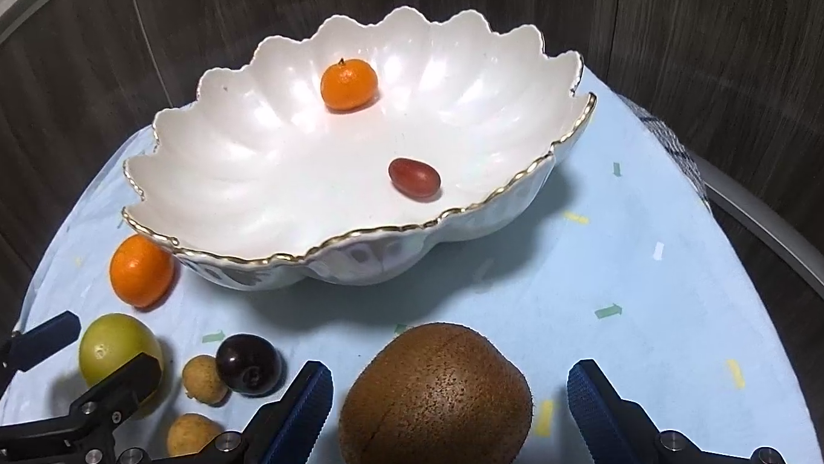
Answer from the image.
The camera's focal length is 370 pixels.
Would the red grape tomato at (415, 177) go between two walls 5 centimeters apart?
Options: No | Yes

Yes

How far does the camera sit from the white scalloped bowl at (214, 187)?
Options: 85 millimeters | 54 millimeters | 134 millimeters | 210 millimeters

210 millimeters

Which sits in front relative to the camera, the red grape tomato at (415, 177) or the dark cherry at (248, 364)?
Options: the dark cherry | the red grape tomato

the dark cherry

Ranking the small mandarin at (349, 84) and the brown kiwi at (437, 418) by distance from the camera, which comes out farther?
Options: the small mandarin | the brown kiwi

the small mandarin

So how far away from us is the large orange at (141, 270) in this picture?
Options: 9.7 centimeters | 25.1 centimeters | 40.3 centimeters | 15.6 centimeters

15.6 centimeters

